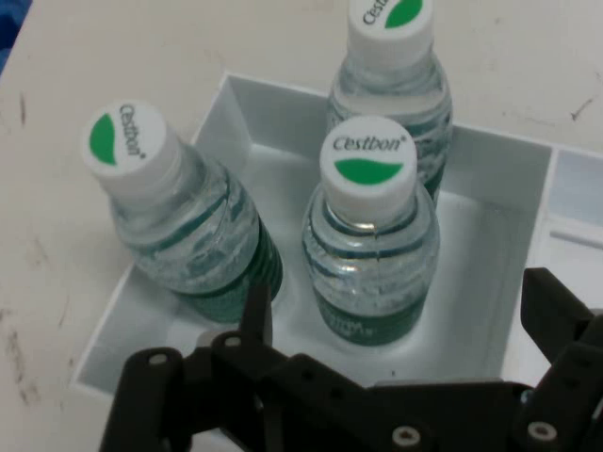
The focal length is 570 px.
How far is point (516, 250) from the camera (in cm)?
33.8
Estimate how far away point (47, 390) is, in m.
0.36
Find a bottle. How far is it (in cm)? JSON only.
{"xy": [371, 230], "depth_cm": 20.6}
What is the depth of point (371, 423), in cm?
9.5
